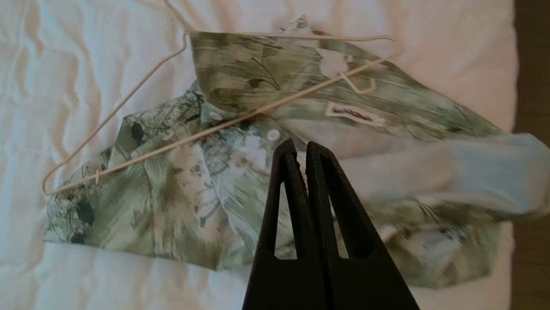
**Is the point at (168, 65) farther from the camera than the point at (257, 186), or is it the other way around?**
the point at (168, 65)

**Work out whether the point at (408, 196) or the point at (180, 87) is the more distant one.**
the point at (180, 87)

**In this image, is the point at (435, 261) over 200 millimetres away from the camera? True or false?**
true

